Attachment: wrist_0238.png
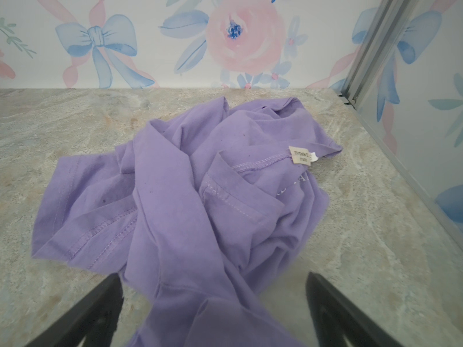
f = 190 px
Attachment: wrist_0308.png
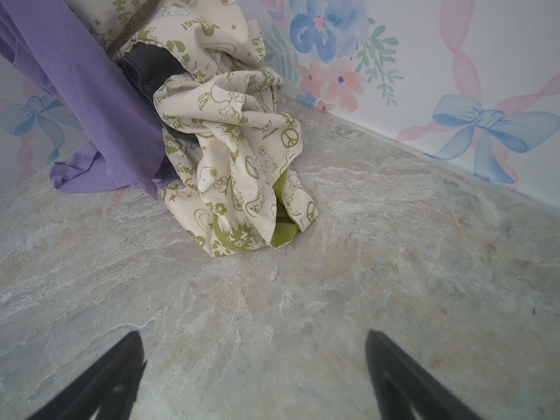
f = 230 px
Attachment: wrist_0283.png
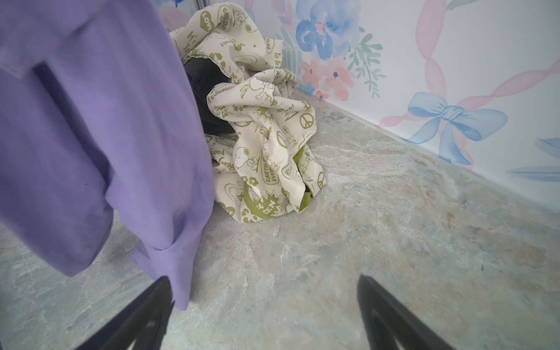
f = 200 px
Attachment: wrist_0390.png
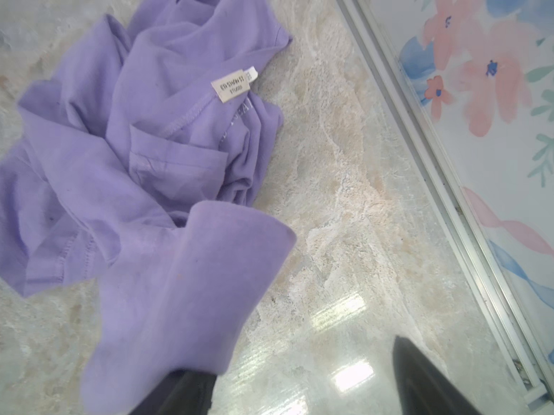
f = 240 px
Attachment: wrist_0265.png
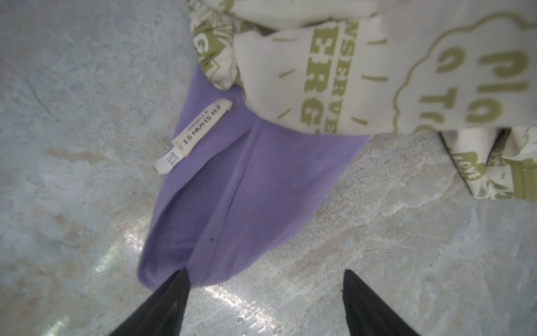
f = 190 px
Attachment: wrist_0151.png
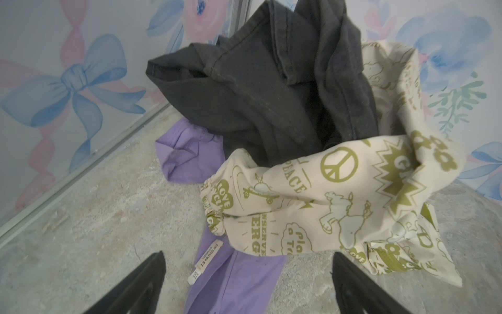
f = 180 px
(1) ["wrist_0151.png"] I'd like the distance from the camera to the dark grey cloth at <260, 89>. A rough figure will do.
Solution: around 0.21 metres
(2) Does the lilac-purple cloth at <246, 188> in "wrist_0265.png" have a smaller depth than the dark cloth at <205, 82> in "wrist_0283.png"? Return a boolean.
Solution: true
